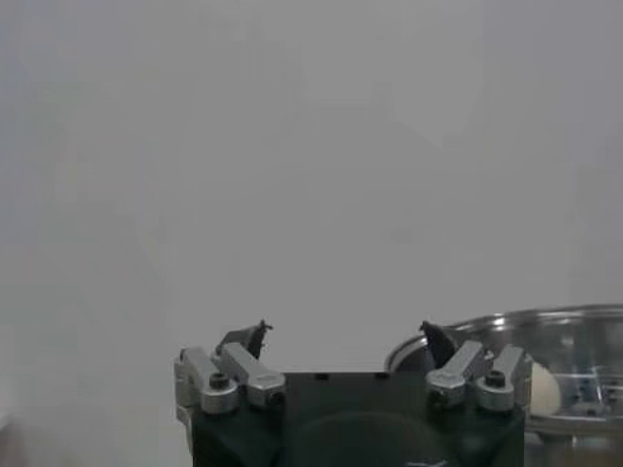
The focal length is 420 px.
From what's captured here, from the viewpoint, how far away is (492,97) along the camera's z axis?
2.061 feet

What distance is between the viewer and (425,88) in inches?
24.85

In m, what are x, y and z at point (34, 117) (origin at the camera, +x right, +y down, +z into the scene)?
(-0.420, -0.176, 0.641)

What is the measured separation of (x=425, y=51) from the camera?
631mm

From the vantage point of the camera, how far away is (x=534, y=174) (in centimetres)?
62.7

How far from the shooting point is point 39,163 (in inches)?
25.36

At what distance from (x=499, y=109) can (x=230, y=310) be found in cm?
51.4

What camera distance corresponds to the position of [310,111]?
637 mm

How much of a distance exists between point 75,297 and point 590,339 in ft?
2.269

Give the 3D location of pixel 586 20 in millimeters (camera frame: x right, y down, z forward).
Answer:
(423, -326, 624)

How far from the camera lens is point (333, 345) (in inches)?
25.35

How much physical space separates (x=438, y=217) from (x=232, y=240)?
1.039 feet

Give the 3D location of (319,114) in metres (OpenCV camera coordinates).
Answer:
(0.012, -0.180, 0.637)

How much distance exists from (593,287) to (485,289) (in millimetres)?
168

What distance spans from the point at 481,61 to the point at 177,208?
20.36 inches

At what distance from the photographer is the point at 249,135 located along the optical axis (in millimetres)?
640

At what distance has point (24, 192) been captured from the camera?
64.6cm

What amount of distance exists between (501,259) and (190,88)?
1.777 feet
